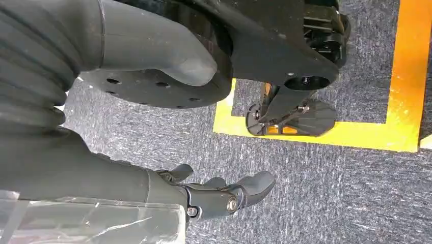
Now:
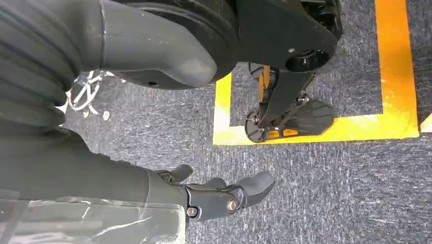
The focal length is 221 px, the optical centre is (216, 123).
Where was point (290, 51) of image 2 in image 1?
[289, 74]
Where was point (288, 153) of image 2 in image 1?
[285, 150]
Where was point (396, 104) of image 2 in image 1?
[400, 116]
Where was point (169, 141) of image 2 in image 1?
[171, 122]
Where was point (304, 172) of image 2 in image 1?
[298, 171]
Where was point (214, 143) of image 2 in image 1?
[214, 130]
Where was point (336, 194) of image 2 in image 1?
[326, 196]
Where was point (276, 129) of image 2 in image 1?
[276, 127]
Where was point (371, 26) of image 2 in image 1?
[391, 28]
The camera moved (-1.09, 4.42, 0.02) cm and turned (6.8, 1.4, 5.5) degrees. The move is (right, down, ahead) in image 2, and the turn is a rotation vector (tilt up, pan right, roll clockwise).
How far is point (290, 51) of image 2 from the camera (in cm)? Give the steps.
Match in image 1: (289, 74)
Lens distortion: small
Without the rotation = (289, 74) rotated by (-6.8, -1.4, -5.5) degrees = (278, 95)
Parallax in y = 95 − 51 = 44 px
Pixels from centre = 95 − 123 = -28 px
Depth = (focal length × move down − pixels from centre × move ahead) / parallax = (221 × 4.42 − (-28) × 0.02) / 44 = (976.82 − (-0.56)) / 44 = 977.38 / 44 = 22.2 cm
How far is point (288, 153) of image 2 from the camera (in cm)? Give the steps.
Match in image 1: (285, 150)
Lens distortion: small
Without the rotation = (285, 150) rotated by (-6.8, -1.4, -5.5) degrees = (284, 170)
Parallax in y = 170 − 153 = 17 px
Pixels from centre = 170 − 123 = 47 px
Depth = (focal length × move down − pixels from centre × move ahead) / parallax = (221 × 4.42 − 47 × 0.02) / 17 = (976.82 − 0.94) / 17 = 975.88 / 17 = 57.4 cm
